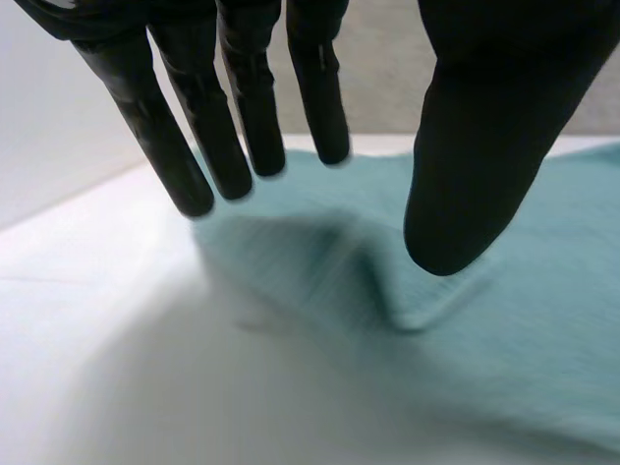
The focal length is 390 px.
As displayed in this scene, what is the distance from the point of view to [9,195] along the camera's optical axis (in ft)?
1.155

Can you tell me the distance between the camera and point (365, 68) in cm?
66.4

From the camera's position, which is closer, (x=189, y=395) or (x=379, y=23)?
(x=189, y=395)

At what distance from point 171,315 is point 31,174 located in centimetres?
29.2

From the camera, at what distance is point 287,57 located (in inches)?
26.44

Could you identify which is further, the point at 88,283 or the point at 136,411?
the point at 88,283

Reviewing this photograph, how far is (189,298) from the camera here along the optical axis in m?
0.202

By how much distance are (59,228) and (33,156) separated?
0.110 meters

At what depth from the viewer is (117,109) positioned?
0.503m

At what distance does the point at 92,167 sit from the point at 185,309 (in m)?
0.348

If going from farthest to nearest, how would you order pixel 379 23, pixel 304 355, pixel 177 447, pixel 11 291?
pixel 379 23, pixel 11 291, pixel 304 355, pixel 177 447

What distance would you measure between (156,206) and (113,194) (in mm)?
91

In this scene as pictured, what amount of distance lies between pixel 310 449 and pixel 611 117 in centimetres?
77.5

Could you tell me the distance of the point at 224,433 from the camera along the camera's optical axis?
5.12 inches

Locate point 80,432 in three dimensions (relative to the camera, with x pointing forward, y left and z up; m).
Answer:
(0.132, 0.079, -0.069)

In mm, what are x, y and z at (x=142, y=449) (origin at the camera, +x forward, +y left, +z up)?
(125, 55, -71)

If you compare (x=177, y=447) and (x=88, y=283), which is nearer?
(x=177, y=447)

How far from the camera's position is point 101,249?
273 mm

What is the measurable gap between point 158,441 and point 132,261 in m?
0.149

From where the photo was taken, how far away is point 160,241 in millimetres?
274

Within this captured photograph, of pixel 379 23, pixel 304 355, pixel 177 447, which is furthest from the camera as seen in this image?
pixel 379 23

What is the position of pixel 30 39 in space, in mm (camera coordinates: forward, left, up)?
(373, 270, 186)

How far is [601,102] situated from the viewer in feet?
2.092
